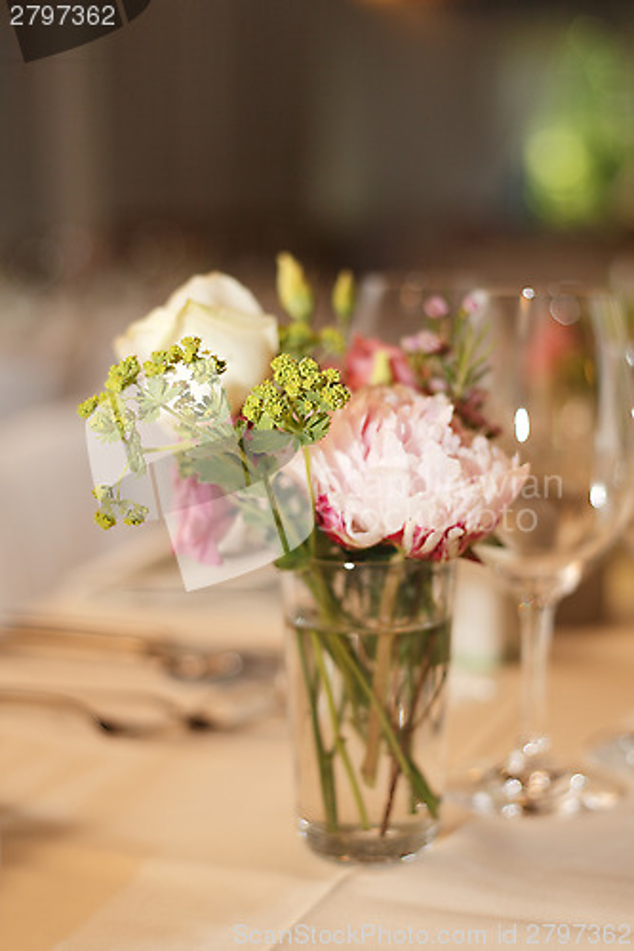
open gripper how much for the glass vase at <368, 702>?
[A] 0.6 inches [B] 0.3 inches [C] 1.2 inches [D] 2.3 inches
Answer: D
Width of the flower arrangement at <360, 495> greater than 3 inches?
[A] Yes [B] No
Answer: A
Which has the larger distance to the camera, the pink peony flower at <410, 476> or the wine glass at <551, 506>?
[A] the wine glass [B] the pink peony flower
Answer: A
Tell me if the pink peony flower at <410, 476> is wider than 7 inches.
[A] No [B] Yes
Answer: A
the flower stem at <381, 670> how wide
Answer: 0.2 inches.
